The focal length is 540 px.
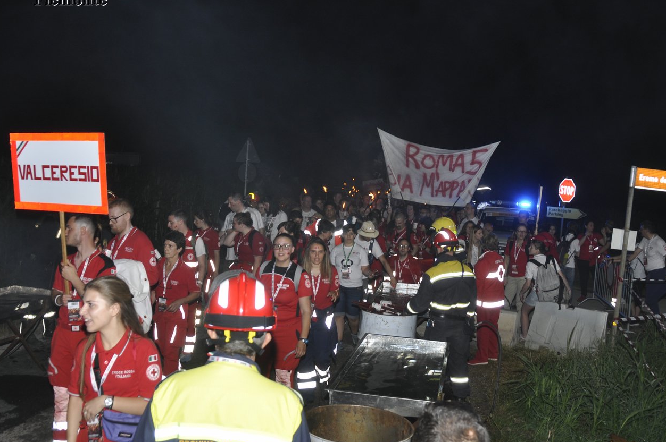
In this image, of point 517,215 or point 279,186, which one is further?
point 279,186

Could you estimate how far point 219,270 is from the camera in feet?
36.8

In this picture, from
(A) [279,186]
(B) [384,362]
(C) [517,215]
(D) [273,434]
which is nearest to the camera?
(D) [273,434]

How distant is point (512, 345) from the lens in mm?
9169

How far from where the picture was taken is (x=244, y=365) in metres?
2.31

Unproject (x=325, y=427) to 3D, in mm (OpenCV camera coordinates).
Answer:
(-53, 1439, 3706)

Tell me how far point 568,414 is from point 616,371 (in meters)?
1.18

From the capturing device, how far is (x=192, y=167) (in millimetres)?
24050

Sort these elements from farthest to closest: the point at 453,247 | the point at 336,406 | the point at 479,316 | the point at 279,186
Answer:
the point at 279,186 > the point at 479,316 > the point at 453,247 > the point at 336,406

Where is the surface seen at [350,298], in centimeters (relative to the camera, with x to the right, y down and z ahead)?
(29, 124, 857)

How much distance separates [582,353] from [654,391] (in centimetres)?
150

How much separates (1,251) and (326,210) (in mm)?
6256

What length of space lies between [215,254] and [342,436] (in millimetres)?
5847

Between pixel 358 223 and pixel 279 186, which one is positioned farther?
pixel 279 186

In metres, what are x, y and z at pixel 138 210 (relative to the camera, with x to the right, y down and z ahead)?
(-4.93, -0.25, 13.84)

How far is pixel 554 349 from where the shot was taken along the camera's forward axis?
347 inches

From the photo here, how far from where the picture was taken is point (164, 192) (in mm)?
15352

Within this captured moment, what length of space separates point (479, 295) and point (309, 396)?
10.9 ft

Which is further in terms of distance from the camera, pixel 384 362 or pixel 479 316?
pixel 479 316

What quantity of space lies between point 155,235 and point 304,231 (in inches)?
218

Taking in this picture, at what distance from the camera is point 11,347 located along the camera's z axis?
728cm

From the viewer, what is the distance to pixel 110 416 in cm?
306

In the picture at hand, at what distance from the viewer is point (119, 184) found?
13.2 meters
